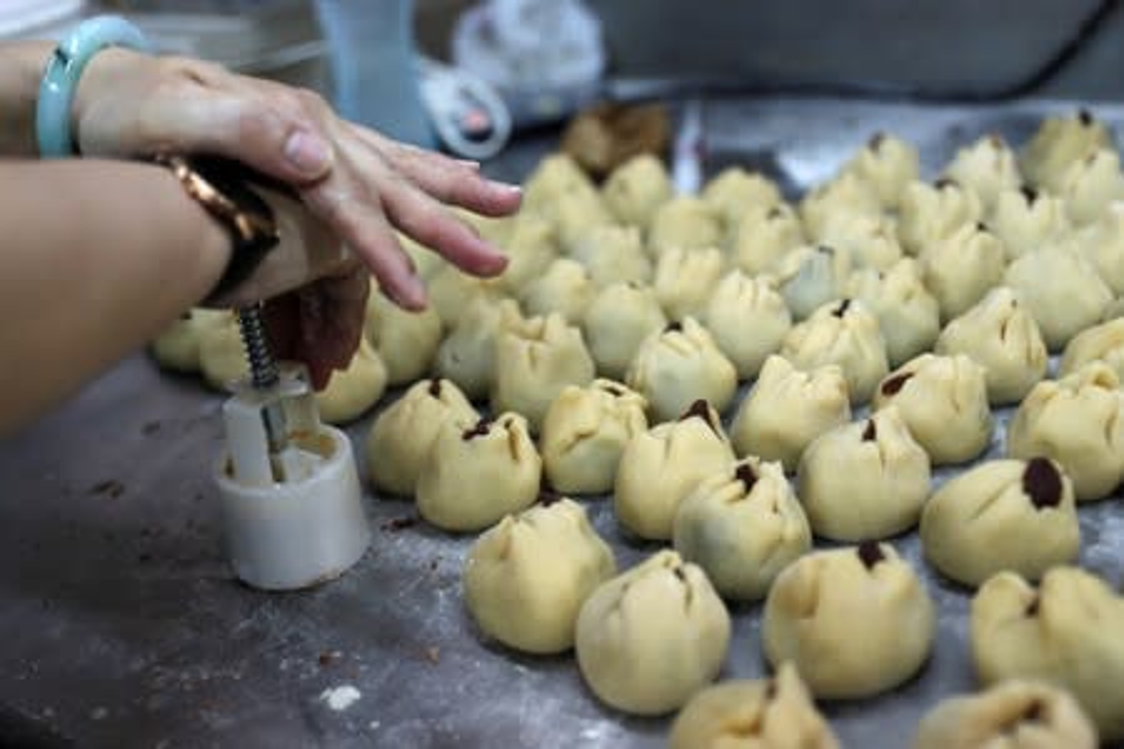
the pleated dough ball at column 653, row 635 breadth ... 5.0 centimeters
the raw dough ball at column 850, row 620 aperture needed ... 5.1 centimeters
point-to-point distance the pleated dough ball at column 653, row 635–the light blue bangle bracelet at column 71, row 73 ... 30.5 centimeters
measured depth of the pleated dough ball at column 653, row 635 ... 65.3 centimeters
